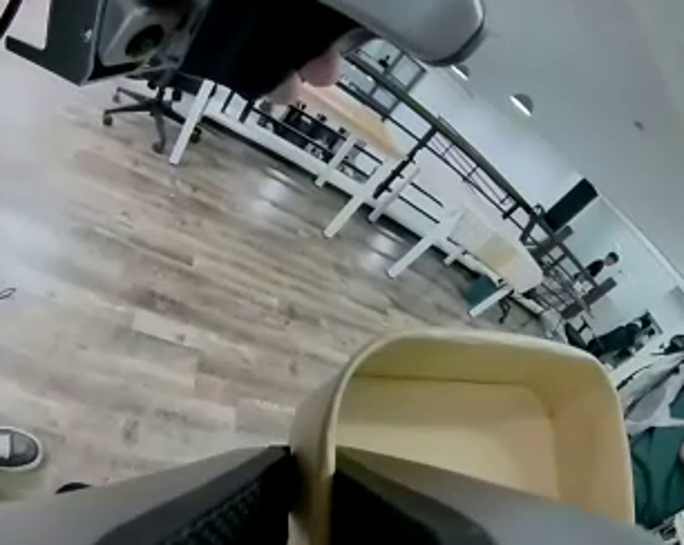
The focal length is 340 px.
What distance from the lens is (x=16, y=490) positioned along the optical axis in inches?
20.61

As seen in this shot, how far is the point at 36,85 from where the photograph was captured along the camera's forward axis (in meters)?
1.415

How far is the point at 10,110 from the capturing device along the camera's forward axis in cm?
118.3

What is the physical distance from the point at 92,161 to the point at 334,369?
5.274 feet

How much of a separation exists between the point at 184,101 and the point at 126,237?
1.190 m

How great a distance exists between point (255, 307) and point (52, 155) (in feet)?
4.155

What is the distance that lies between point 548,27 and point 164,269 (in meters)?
5.042

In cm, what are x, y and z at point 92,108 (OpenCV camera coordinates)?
(-150.9, -104.0, 162.9)

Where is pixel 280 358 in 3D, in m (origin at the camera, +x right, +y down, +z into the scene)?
(-0.262, 0.374, 1.413)

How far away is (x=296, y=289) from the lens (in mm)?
1782

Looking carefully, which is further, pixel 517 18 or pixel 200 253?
pixel 517 18

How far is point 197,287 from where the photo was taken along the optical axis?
1.363 m

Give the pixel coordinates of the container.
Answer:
[508,423]

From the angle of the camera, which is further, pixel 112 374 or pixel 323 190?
pixel 323 190

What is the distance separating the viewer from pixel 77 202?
118.8 cm

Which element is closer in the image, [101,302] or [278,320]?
[101,302]

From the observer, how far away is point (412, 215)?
341.2 centimetres

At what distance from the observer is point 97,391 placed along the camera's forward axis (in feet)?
2.737
